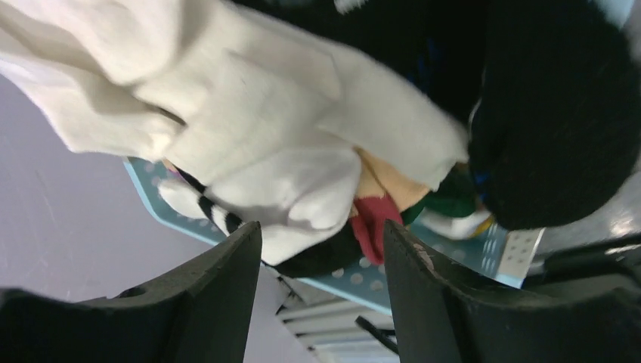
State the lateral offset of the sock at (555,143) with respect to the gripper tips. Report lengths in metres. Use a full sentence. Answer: The TCP must translate sideways to align with the sock at (555,143), by 0.067 meters to the right.
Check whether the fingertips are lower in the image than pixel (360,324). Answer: No.
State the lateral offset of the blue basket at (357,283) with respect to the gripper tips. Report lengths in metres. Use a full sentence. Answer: The TCP must translate sideways to align with the blue basket at (357,283), by 0.024 meters to the right.
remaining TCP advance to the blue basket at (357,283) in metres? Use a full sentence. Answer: Along the gripper's pointing direction, the blue basket at (357,283) lies ahead of the fingertips by 0.009 meters.
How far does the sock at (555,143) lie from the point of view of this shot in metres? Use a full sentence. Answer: In camera coordinates, the sock at (555,143) has a depth of 0.092 meters.
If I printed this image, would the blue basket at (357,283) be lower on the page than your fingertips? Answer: Yes.
